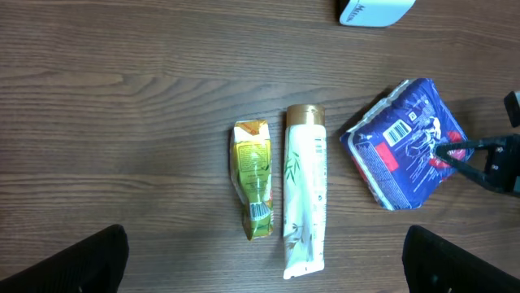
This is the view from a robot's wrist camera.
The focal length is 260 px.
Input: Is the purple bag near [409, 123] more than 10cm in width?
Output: yes
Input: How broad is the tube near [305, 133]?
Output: 5.0cm
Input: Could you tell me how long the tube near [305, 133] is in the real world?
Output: 19.8cm
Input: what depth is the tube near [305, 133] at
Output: 31.0cm
